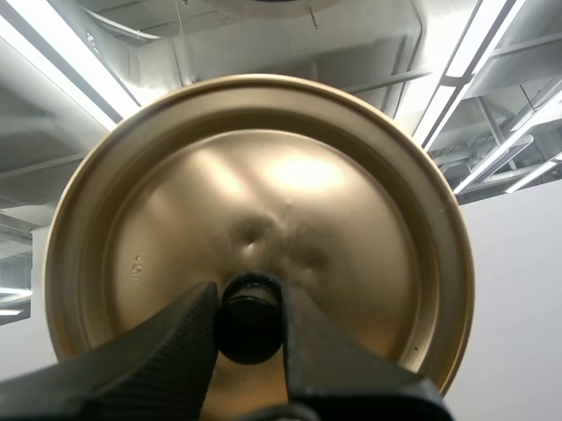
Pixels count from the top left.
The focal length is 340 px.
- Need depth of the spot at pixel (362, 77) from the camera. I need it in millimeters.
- It's about 2176 millimeters away.
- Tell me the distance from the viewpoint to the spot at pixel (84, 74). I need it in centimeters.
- Somewhere near 152.7 centimeters.
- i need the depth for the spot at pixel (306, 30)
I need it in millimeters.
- 1806 millimeters or so.
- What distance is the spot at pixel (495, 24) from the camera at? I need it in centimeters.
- 169.7 centimeters from the camera.
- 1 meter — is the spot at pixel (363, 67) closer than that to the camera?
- no
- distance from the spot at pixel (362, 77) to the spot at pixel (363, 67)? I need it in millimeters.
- I'd say 78 millimeters.
